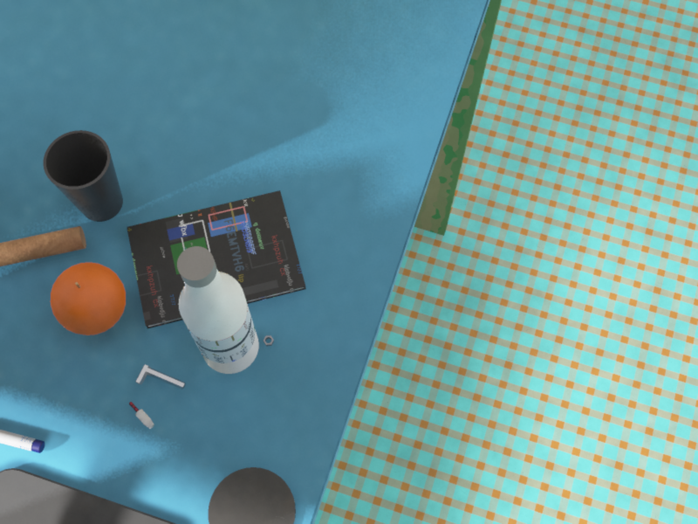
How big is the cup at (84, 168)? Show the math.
Physical span: about 10.3 cm
Edges: (56, 139), (121, 206)
Apparent span = sqrt((121 - 56)^2 + (206 - 139)^2) = 93 px
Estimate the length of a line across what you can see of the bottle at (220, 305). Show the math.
Physical span: about 5.7 cm
Edges: (186, 323), (244, 294)
Apparent span = sqrt((244 - 186)^2 + (323 - 294)^2) = 65 px
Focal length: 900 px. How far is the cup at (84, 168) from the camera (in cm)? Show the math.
Distance = focal length * physical span / apparent span = 900 * 10.3 / 93 = 99.7 cm
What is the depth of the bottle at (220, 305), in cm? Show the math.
Distance = focal length * physical span / apparent span = 900 * 5.7 / 65 = 78.9 cm
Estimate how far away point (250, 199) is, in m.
1.002
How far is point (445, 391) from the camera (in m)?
1.805
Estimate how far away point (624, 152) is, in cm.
201.0
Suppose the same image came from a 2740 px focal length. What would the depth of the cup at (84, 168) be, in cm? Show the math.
Distance = focal length * physical span / apparent span = 2740 * 10.3 / 93 = 303.5 cm
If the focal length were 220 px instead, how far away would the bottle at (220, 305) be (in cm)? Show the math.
Distance = focal length * physical span / apparent span = 220 * 5.7 / 65 = 19.3 cm
